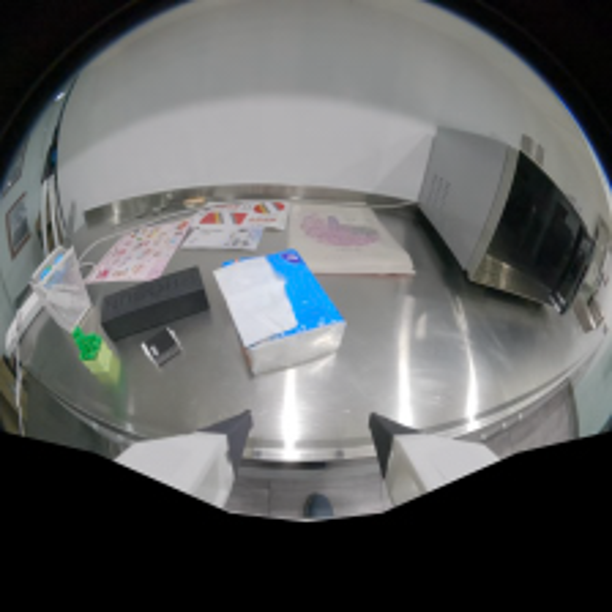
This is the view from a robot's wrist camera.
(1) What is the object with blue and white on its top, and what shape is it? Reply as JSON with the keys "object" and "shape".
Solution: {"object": "box", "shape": "rectangular"}
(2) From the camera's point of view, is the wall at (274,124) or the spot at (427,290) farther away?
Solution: wall at (274,124)
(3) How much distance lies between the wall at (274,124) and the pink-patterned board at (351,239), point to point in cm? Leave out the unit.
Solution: 35.4
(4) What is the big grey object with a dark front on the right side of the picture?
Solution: A microwave-like appliance
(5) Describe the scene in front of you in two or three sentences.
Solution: You are looking through a wide-angle lens at a shiny metal table against a pale wall. On it are a blue and white box, a long black block-shaped object, some colourful printed sheets, a board with a pink pattern and a small green item. A microwave-like appliance with a dark front stands at the right, and the two jaws of your gripper are at the bottom.
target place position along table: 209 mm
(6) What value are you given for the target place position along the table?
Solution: The target place position along the table is given as 209 mm.
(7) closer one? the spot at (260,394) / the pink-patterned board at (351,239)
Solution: spot at (260,394)
